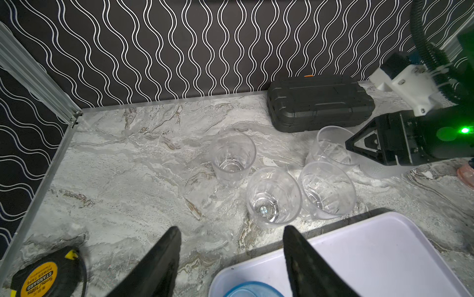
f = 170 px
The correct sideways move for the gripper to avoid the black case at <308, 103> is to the left.
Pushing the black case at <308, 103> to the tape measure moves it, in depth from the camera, closer
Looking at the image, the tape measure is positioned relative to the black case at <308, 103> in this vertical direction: down.
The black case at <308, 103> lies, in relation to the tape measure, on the right side of it in the image.
